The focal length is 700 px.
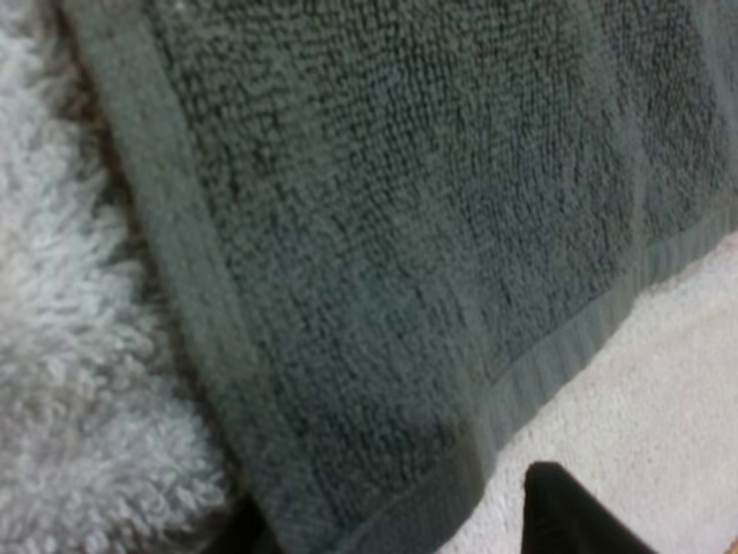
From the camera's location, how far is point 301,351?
9.1 cm

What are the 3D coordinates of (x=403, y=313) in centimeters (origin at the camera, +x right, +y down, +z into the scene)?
(0.3, 0.4, 10.3)

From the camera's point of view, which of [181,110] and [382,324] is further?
[382,324]

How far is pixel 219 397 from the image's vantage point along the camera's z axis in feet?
0.28

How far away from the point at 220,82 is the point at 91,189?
19 mm

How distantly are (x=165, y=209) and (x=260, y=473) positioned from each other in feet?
0.12

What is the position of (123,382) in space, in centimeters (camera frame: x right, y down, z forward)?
(-3.3, 1.2, 9.1)

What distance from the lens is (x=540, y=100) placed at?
0.13 m

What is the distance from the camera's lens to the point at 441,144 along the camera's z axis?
0.11m

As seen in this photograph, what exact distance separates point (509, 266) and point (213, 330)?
61 mm

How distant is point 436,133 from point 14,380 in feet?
0.22

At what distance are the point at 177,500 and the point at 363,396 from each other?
0.03 meters

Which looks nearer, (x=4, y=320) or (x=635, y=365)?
(x=4, y=320)

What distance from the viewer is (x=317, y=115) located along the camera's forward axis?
0.09 m

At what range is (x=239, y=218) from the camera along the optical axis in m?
0.09

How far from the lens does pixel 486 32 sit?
4.49 inches

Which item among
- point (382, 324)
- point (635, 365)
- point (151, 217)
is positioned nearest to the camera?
point (151, 217)

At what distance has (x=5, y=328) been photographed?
8.1cm

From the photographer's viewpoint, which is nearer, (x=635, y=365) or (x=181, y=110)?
(x=181, y=110)

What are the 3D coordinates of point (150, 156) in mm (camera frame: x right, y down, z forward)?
(-26, -15, 78)

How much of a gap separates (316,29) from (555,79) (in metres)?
0.06

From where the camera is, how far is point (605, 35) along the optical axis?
140mm

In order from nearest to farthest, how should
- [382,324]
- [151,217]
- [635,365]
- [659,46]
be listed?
[151,217], [382,324], [659,46], [635,365]
